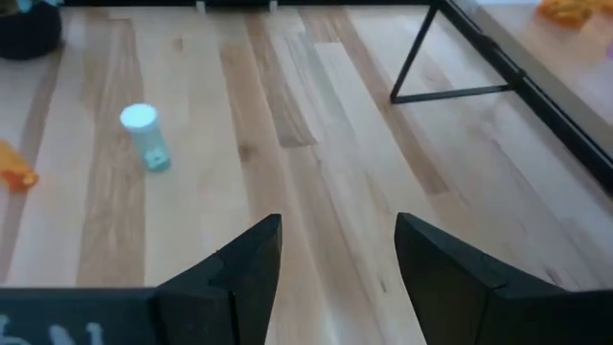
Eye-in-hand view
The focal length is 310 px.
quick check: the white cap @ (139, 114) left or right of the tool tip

Left

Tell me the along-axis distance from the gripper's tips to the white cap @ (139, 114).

~14.9 centimeters

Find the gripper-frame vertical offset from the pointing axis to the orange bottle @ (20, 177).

Down by 3.6 centimeters

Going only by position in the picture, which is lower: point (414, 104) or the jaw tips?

The jaw tips

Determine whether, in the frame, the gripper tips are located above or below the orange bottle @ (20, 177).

Below

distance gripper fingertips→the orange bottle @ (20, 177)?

~28.8 centimeters

